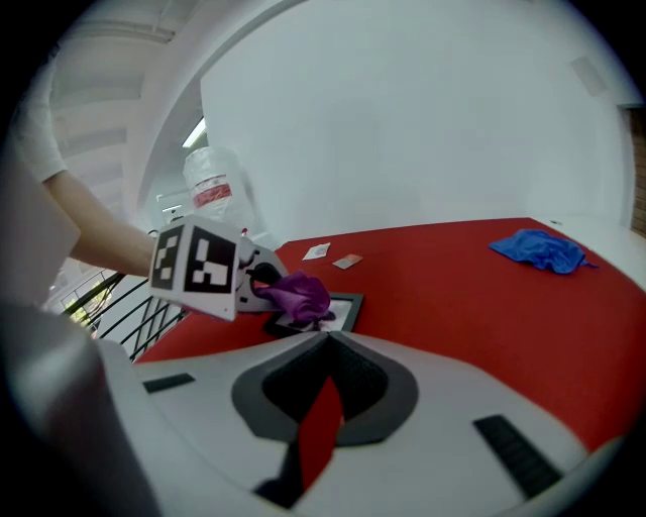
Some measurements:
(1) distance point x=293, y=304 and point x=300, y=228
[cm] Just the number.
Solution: 60
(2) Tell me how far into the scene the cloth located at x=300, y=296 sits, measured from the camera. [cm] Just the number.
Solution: 21
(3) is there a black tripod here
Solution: No
